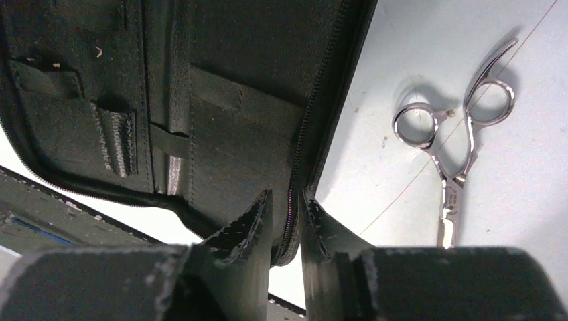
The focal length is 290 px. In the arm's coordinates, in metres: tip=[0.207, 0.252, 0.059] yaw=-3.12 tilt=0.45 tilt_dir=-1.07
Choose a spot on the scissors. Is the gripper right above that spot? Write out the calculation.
Scissors: pixel (452, 183)
Going straight down, the gripper lands at: (292, 177)
Error right in the picture ~ 0.094 m
Error up in the picture ~ -0.009 m
Picture right, in the arm's axes = (cos(yaw), sin(yaw)) = (cos(-3.12), sin(-3.12)) = (-1.000, -0.022)
Picture up, in the arm's axes = (-sin(yaw), cos(yaw)) = (0.022, -1.000)
Move = error right * picture right + error up * picture up = 0.094 * (-1.000, -0.022) + (-0.009) * (0.022, -1.000) = (-0.094, 0.007) m
Target = tip + move = (0.207, 0.252) + (-0.094, 0.007) = (0.113, 0.259) m
Length of the move = sqrt((-0.094)**2 + 0.007**2) = 0.094 m
Lined up (within 0.02 m)? 0.094 >= 0.02, so no
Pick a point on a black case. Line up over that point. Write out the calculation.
Black case: pixel (172, 98)
Going straight down, the gripper lands at: (292, 177)
Error right in the picture ~ -0.077 m
Error up in the picture ~ 0.038 m
Picture right, in the arm's axes = (cos(yaw), sin(yaw)) = (cos(-3.12), sin(-3.12)) = (-1.000, -0.022)
Picture up, in the arm's axes = (-sin(yaw), cos(yaw)) = (0.022, -1.000)
Move = error right * picture right + error up * picture up = -0.077 * (-1.000, -0.022) + 0.038 * (0.022, -1.000) = (0.078, -0.036) m
Target = tip + move = (0.207, 0.252) + (0.078, -0.036) = (0.285, 0.216) m
Length of the move = sqrt(0.078**2 + (-0.036)**2) = 0.086 m
Lined up before the move (within 0.02 m)? 0.086 >= 0.02, so no
